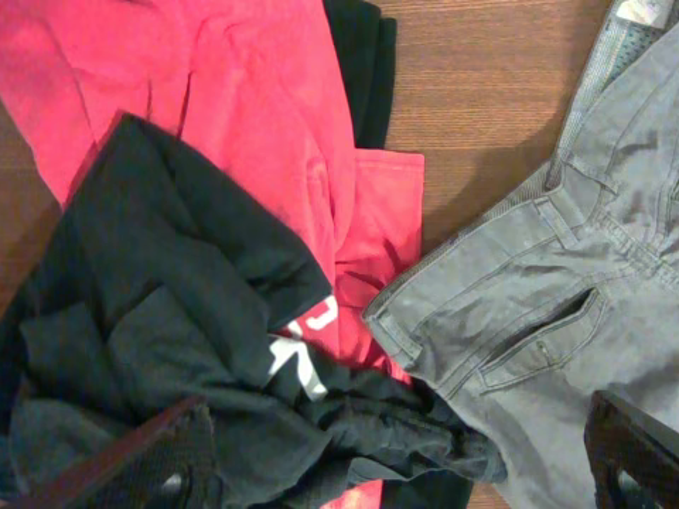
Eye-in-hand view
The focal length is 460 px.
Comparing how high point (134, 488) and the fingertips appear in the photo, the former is lower.
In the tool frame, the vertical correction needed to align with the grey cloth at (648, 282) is 4.4 inches down.
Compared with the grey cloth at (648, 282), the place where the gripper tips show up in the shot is lower.
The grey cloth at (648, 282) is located 13.6 inches from the end effector's fingertips.
